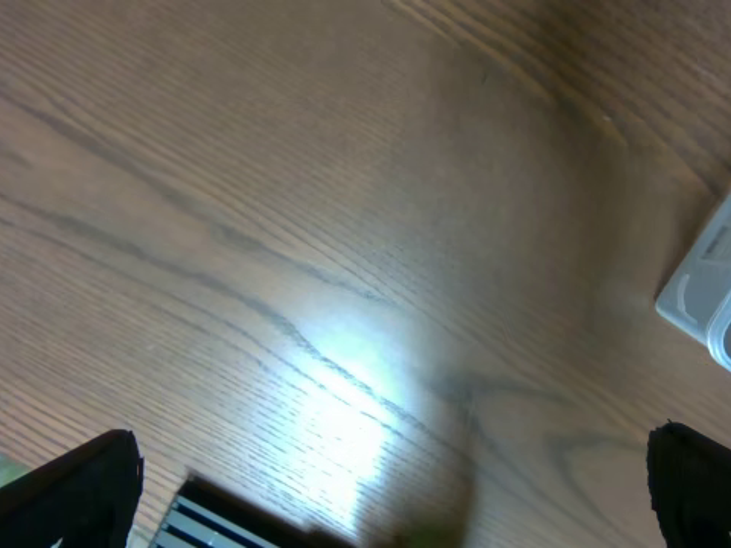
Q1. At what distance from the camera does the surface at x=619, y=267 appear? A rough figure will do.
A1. From the viewpoint of this photo, the surface at x=619, y=267 is 35 centimeters away.

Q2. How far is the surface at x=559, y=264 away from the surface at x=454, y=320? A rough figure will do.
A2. Measured point to point, the surface at x=559, y=264 and the surface at x=454, y=320 are 9 centimeters apart.

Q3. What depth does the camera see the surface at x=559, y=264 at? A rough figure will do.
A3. Seen from the camera, the surface at x=559, y=264 lies at a depth of 35 centimeters.

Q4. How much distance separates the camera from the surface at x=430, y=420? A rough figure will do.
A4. The camera sees the surface at x=430, y=420 at a depth of 38 centimeters.

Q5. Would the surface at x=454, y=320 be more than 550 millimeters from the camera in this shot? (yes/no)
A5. no

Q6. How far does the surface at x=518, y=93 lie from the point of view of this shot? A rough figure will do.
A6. Relative to the camera, the surface at x=518, y=93 sits at a depth of 34 centimeters.

